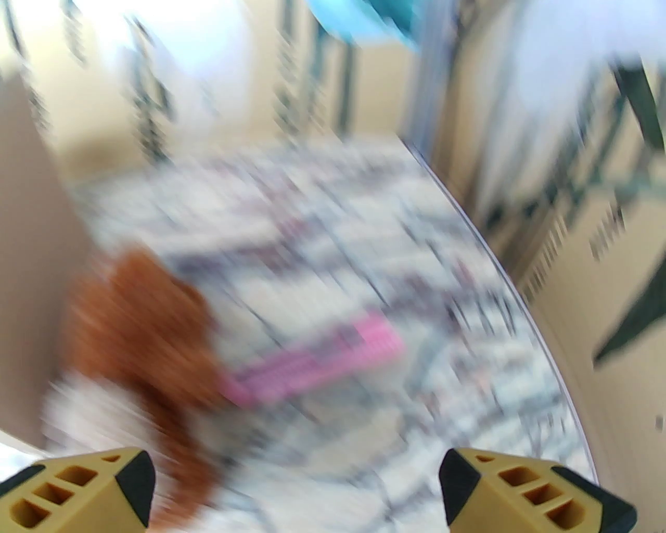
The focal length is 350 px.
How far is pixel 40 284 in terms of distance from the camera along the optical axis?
221mm

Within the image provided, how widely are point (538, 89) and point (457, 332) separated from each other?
273 mm

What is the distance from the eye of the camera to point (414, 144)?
52.5 centimetres

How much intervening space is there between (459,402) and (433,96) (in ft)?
1.423

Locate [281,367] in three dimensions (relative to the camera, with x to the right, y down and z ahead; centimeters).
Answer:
(-1.4, 7.4, 26.1)

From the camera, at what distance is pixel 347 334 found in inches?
11.06

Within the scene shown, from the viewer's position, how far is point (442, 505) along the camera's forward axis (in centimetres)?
18.7

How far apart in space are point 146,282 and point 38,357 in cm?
13.1

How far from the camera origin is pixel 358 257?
33.7cm

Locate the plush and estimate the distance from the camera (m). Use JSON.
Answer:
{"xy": [141, 323], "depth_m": 0.187}

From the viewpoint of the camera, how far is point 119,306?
0.607ft

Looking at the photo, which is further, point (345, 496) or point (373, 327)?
point (373, 327)

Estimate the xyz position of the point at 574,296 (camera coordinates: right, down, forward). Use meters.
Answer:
(0.284, 0.027, 0.270)

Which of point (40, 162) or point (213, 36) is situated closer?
point (40, 162)

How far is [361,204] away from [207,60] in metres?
0.277

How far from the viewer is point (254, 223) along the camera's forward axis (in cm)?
36.7

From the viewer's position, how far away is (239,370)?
0.261 m

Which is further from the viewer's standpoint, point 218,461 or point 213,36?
point 213,36

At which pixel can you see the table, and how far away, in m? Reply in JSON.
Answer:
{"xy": [364, 218], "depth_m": 0.375}
